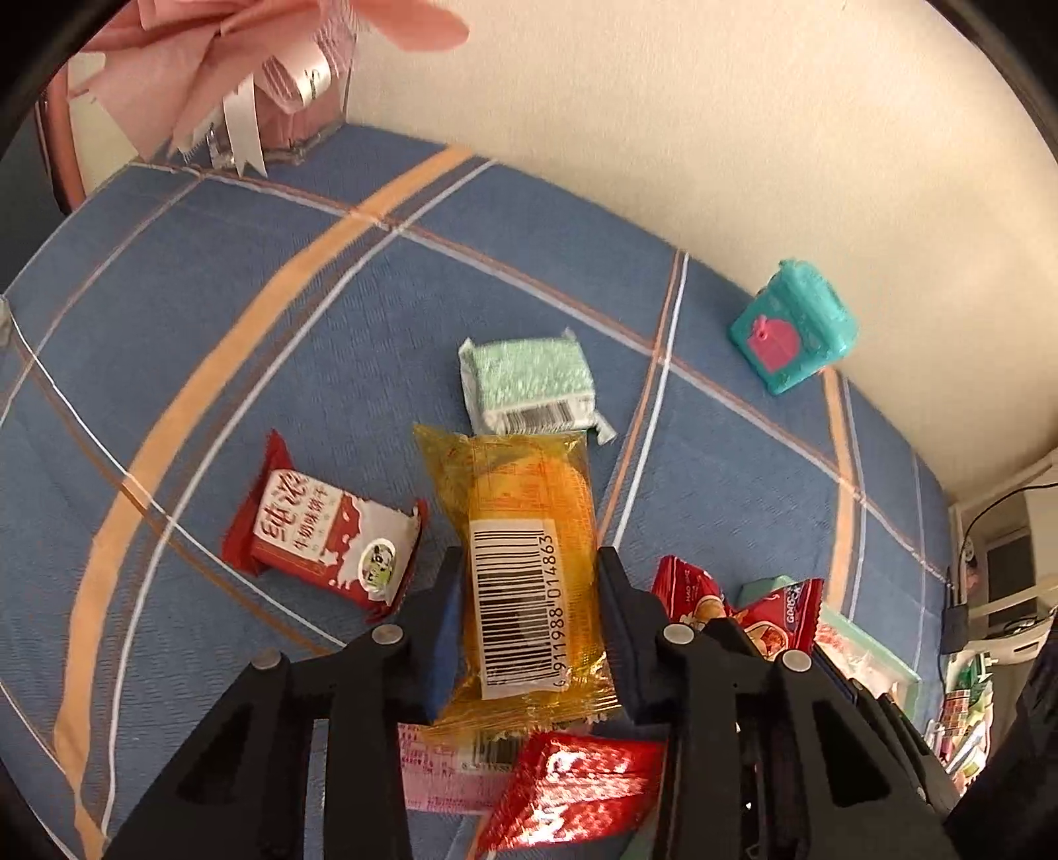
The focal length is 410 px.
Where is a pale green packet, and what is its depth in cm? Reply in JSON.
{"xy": [534, 386], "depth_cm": 19.1}
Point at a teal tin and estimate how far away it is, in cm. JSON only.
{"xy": [795, 329], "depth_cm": 24.2}
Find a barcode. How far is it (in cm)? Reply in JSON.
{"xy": [520, 595], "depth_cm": 10.0}
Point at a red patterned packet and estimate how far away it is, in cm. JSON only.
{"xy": [339, 542], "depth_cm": 14.1}
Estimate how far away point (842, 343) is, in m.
0.22
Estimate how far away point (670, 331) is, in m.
0.27
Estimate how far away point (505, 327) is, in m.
0.23
